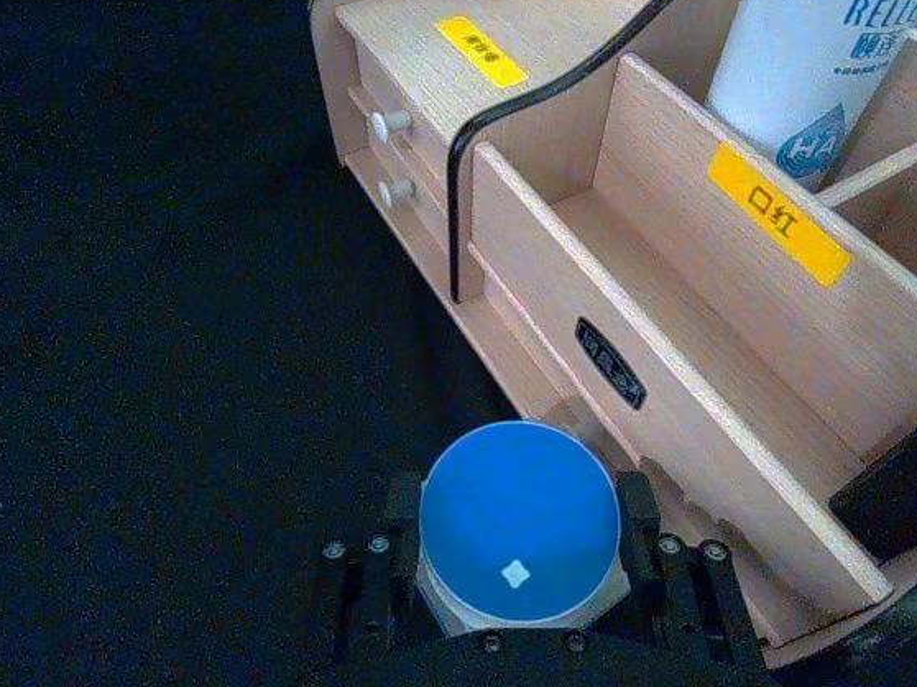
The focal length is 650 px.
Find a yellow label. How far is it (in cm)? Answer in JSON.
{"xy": [779, 217], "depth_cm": 18.0}
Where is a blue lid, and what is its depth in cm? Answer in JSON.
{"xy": [520, 523], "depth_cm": 15.3}
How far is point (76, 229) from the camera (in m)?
0.29
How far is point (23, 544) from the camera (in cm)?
21.1
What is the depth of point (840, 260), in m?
0.17
